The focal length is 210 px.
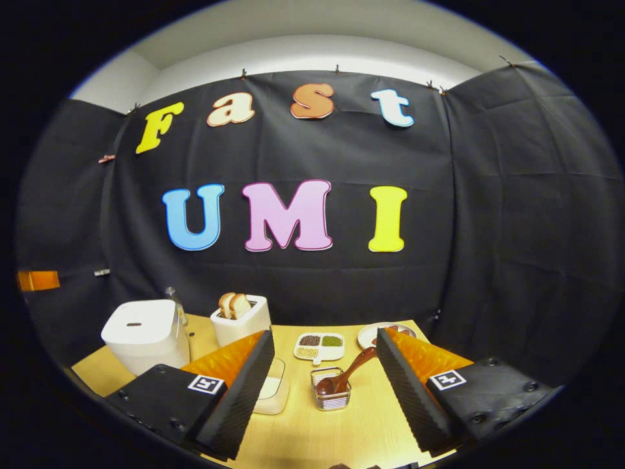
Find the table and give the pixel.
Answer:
(321,430)

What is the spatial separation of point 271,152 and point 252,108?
29.3cm

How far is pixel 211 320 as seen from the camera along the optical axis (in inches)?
20.05

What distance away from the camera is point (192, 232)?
2.625 feet

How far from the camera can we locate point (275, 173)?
2.636ft

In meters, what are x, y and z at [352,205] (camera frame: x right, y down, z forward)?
(0.160, -0.132, 0.821)

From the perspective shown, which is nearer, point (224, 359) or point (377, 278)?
point (224, 359)

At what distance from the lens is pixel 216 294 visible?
0.827 metres

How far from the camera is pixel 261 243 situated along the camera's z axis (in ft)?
2.693

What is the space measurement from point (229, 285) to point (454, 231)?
107.7cm

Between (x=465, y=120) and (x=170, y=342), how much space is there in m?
1.539

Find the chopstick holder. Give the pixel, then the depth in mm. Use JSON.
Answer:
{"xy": [333, 393], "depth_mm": 306}

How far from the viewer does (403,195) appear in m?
0.827

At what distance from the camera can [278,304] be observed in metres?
0.836

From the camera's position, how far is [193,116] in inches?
28.88

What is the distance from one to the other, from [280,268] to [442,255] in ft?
2.442

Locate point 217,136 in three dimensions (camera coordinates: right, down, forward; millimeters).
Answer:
(-432, -501, 775)

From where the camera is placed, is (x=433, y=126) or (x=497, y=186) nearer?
(x=497, y=186)
